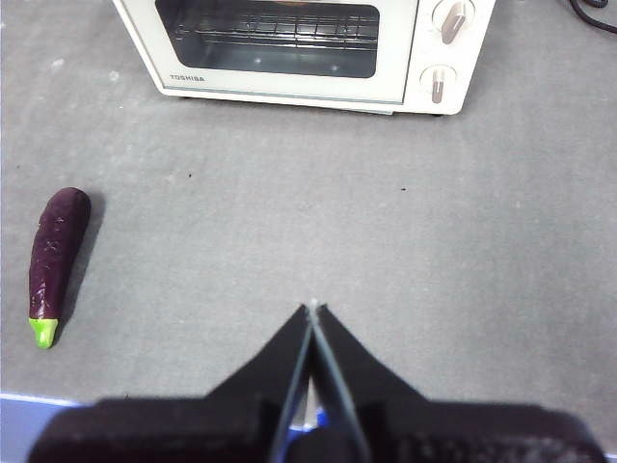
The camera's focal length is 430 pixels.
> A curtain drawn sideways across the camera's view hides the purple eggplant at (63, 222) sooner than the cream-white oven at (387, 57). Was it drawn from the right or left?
left
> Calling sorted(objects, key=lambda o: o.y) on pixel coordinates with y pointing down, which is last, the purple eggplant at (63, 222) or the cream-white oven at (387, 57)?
the purple eggplant
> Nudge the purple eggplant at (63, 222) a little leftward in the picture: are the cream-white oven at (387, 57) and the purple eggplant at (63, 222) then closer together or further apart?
further apart
